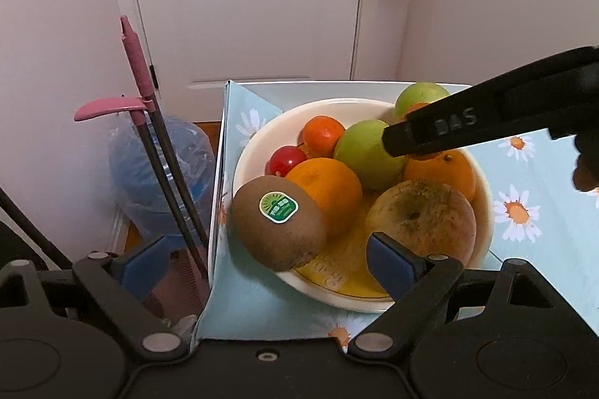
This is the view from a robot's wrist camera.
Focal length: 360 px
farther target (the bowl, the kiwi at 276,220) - The bowl
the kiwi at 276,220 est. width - 5 centimeters
